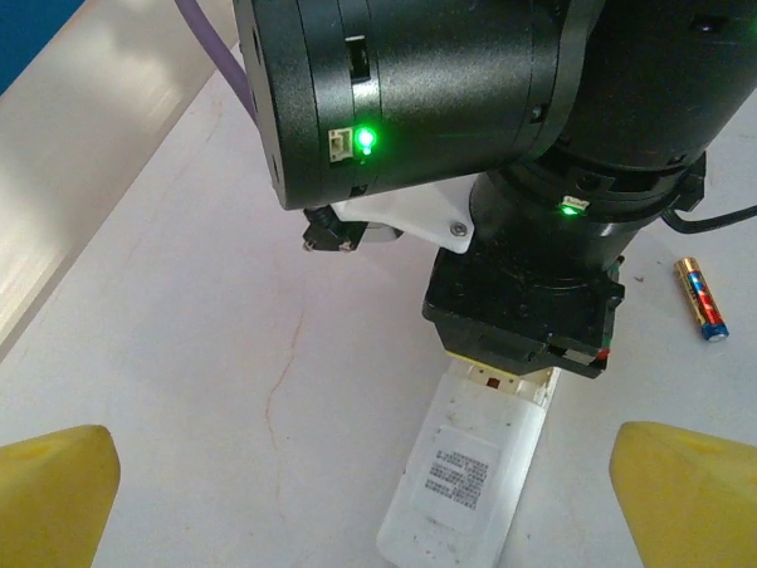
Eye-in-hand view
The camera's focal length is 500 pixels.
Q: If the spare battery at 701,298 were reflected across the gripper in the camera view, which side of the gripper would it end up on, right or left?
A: Left
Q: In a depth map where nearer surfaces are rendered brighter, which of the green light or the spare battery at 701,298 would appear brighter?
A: The green light
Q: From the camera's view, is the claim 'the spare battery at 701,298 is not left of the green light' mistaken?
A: No
